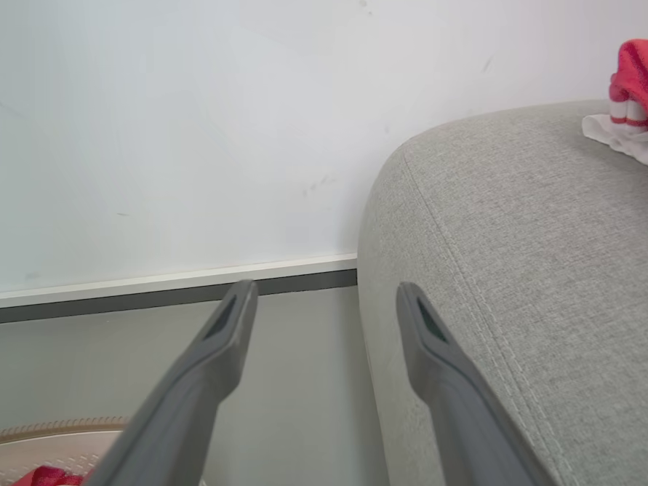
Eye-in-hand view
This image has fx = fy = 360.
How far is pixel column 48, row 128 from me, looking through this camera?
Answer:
445 millimetres, roughly.
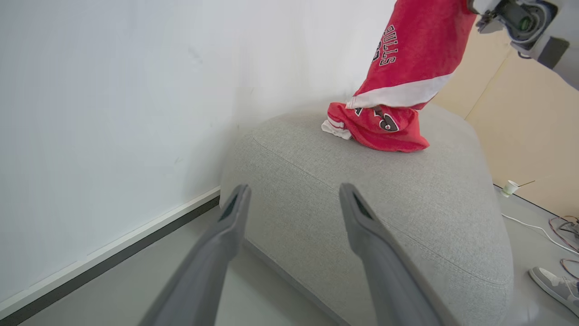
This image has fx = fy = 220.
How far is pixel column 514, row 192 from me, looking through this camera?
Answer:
1256 millimetres, roughly.
